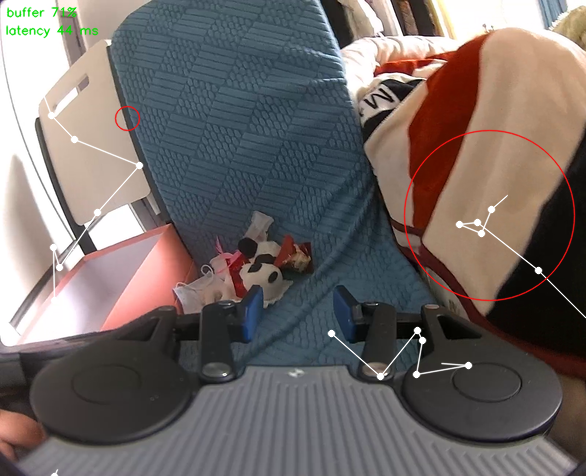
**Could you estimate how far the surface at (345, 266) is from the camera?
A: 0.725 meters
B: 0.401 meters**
B

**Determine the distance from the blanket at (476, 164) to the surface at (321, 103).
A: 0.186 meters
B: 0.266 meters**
B

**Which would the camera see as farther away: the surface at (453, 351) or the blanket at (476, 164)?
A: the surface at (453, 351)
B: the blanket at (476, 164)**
B

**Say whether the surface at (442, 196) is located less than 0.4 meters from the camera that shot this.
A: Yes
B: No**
A

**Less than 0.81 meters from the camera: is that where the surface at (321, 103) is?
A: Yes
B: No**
A

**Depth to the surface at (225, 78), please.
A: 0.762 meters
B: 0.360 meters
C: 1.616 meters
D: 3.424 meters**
B

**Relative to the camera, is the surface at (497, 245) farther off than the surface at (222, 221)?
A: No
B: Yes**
A

